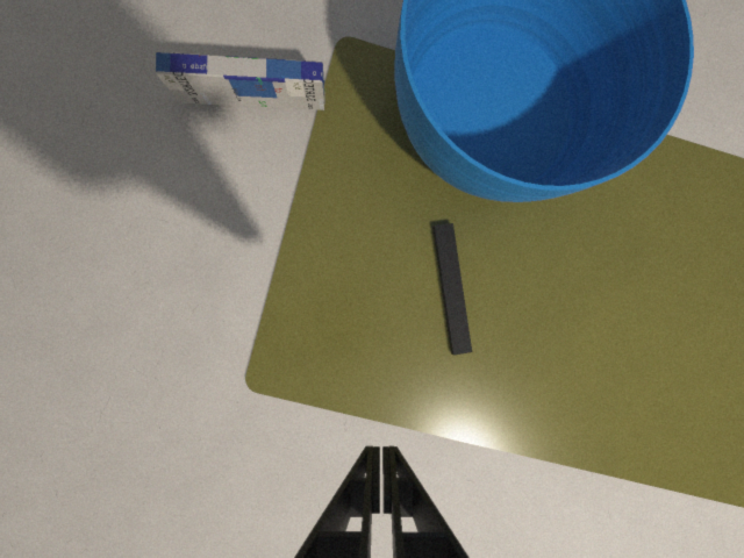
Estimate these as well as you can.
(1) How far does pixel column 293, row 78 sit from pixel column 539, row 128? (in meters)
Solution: 0.167
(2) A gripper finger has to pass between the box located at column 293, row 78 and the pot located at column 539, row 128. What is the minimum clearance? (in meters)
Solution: 0.043
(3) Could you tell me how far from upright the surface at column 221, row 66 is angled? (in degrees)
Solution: 90
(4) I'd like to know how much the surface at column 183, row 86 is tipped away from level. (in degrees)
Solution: 90
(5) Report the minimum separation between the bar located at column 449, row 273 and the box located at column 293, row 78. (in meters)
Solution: 0.107
